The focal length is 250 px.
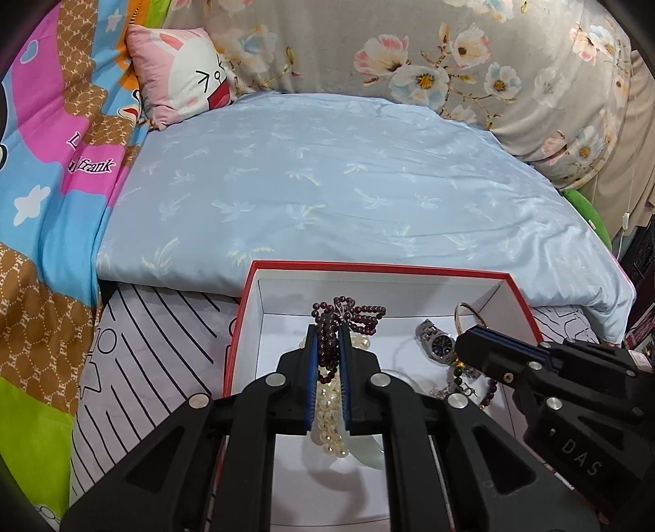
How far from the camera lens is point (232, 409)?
2.73 inches

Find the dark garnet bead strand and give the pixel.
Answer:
[348, 313]

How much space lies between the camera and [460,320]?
228mm

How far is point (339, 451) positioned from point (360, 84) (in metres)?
0.962

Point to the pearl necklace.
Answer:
(330,413)

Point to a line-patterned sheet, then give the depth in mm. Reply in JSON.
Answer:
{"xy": [156, 368], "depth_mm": 159}

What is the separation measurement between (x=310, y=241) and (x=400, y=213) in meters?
0.124

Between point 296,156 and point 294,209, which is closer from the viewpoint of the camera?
point 294,209

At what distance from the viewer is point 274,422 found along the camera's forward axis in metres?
0.064

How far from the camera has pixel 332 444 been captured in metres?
0.129

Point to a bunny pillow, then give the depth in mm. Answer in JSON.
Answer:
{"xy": [184, 74], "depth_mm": 436}

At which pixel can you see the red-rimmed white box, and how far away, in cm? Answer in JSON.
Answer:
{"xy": [369, 268], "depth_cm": 18.3}

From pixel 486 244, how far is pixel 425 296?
0.463 feet

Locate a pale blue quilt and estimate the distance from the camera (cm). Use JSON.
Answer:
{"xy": [328, 176], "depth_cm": 32.8}

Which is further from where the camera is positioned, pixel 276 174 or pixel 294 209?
pixel 276 174

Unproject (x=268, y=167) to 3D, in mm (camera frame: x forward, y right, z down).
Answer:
(329, -83, -138)

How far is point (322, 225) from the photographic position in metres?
0.254

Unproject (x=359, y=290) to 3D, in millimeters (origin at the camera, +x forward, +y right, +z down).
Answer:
(197, 25, 20)

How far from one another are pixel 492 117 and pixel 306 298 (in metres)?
1.060

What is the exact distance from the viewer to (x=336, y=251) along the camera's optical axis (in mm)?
232

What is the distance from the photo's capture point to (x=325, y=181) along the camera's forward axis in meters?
0.319

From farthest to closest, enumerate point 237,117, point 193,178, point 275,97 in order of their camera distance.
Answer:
1. point 275,97
2. point 237,117
3. point 193,178

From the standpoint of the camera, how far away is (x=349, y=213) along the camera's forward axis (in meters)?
0.275
